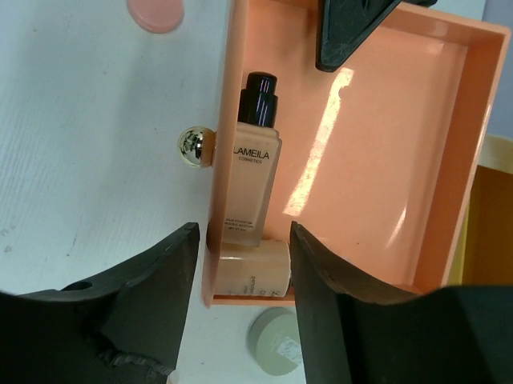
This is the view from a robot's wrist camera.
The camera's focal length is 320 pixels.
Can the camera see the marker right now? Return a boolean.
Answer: False
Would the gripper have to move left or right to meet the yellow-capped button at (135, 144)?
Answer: Not in frame
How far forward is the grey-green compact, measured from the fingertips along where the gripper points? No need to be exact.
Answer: 0.01 metres
